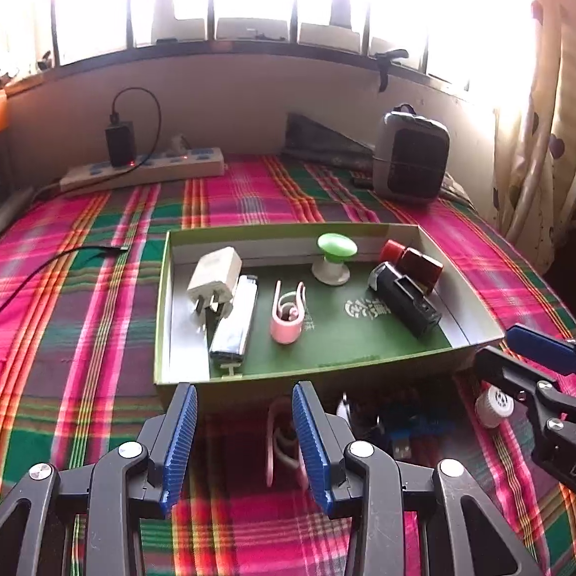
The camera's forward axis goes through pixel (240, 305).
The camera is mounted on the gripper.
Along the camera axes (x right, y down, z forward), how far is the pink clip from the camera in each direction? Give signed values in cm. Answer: (1.4, 6.8, 14.3)
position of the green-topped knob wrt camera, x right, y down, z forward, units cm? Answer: (7.5, -4.2, 23.8)
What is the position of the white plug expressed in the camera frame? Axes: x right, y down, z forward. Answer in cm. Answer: (-2.0, -1.8, 21.2)
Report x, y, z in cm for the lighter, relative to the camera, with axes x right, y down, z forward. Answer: (-0.4, 0.7, 20.8)
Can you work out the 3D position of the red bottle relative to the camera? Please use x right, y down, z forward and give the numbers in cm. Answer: (14.8, -4.0, 23.6)
